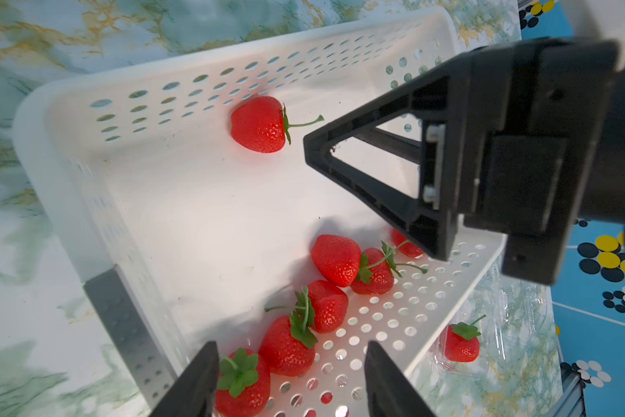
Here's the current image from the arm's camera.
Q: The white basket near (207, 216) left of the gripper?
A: Yep.
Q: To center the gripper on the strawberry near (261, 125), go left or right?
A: left
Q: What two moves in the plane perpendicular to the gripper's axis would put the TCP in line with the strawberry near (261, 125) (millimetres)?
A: left 17, up 46
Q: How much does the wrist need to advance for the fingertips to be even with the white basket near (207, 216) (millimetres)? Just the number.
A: 113
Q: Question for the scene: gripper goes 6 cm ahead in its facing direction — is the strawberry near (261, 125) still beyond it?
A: Yep.
